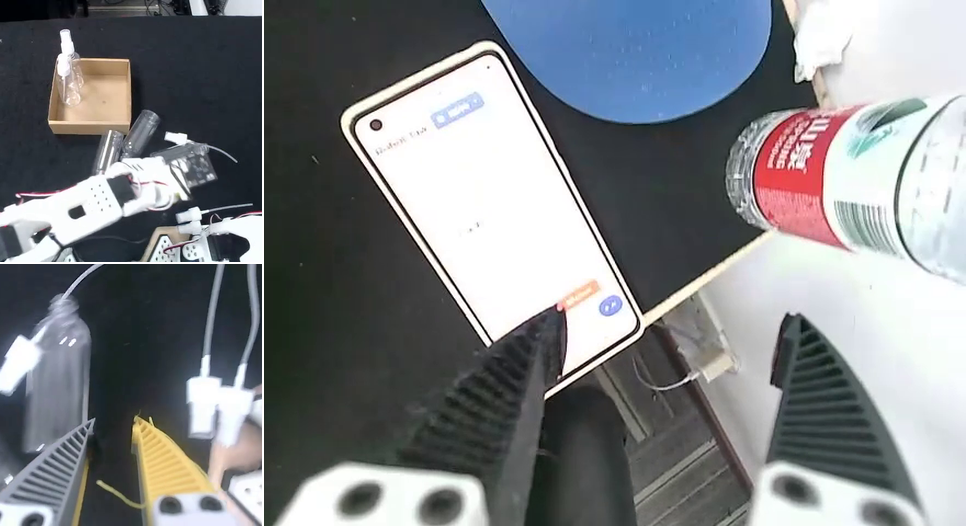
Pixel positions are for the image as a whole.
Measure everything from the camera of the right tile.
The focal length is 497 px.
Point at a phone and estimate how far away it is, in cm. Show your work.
Position in the image: (483, 187)
Endpoints: (414, 74), (575, 370)
Span in the image = sqrt((575 - 414)^2 + (370 - 74)^2) = 337 px
Actual span: about 16.1 cm
Depth = focal length * actual span / span in the image = 497 * 16.1 / 337 = 23.7 cm
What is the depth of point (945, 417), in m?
0.39
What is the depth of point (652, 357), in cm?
119.4
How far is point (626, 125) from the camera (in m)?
0.26
